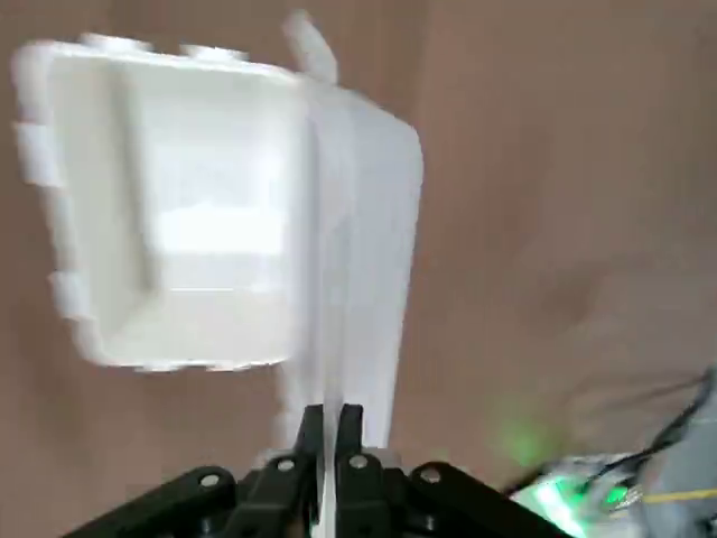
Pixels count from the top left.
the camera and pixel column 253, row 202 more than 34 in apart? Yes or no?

no

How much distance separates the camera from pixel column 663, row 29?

Somewhere near 364 mm.

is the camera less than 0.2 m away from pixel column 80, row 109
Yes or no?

no

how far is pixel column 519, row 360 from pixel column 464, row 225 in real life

Roughly 201 mm.

